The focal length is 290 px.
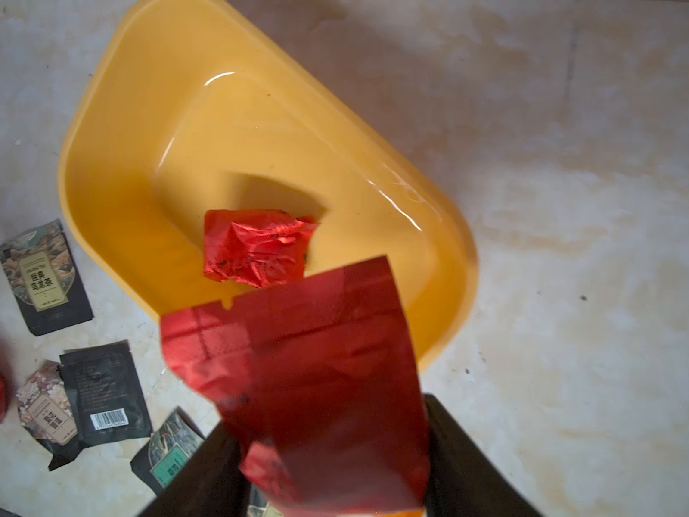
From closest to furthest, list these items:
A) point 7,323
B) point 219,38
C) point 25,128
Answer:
point 219,38 → point 25,128 → point 7,323

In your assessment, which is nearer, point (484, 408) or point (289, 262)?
point (289, 262)

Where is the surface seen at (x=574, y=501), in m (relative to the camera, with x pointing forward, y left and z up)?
(0.225, -0.170, -0.168)

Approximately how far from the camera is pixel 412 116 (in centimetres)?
20.6

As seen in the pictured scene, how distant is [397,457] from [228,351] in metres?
0.051

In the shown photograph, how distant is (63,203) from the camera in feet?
0.578

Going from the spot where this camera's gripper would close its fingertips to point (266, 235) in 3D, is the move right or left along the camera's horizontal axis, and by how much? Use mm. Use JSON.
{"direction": "left", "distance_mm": 50}

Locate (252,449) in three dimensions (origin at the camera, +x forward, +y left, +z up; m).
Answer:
(0.074, 0.024, -0.046)

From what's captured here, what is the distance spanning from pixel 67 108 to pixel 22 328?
0.210 m

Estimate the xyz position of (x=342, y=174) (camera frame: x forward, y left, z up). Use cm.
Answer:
(21.5, 0.2, 5.8)

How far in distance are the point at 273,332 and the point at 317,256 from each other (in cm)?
15.8

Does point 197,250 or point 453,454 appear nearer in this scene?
point 453,454

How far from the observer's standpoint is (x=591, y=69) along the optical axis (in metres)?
0.190

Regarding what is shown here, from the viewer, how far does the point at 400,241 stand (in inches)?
8.50

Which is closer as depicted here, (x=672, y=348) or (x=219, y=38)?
(x=219, y=38)

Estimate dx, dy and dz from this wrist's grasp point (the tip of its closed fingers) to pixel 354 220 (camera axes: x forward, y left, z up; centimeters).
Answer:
(12.3, -1.1, 7.7)

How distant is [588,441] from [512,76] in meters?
0.245

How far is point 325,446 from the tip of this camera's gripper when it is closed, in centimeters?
2.1

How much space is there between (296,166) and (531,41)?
0.172m

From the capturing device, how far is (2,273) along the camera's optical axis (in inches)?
10.72

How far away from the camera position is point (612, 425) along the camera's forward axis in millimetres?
216

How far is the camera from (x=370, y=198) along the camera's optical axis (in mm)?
215

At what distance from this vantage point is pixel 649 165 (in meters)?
0.193

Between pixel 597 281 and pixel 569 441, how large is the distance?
11.1 centimetres

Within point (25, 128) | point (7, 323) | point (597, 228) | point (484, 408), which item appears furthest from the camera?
point (7, 323)

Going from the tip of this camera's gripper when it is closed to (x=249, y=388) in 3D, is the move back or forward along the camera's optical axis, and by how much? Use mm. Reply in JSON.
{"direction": "back", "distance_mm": 26}

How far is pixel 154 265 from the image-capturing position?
0.199m
